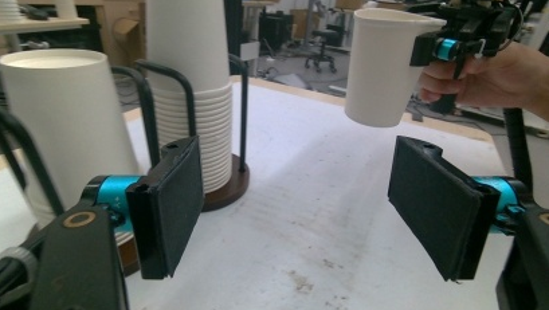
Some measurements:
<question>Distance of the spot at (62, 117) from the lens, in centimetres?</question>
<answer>That's 16 cm.</answer>
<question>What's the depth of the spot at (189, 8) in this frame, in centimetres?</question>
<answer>20 cm from the camera.</answer>
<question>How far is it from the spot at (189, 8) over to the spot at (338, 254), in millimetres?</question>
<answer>Just about 223 mm.</answer>
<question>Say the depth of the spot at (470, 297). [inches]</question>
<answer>9 in from the camera.</answer>
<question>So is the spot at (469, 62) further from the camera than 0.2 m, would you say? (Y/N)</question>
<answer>Y</answer>
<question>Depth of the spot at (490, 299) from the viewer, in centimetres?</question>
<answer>Around 22 cm.</answer>
